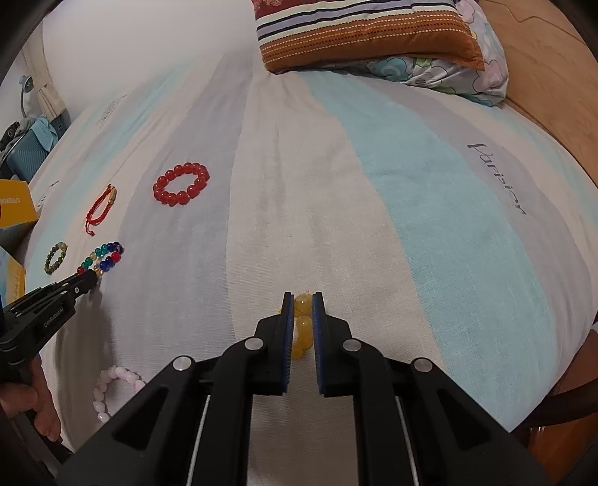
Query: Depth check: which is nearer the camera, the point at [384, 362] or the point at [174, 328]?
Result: point at [384, 362]
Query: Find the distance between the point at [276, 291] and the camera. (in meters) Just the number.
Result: 0.163
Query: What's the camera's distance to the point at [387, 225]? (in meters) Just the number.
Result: 0.189
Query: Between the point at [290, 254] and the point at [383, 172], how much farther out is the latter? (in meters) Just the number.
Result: 0.049
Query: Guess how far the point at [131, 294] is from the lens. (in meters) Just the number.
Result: 0.162
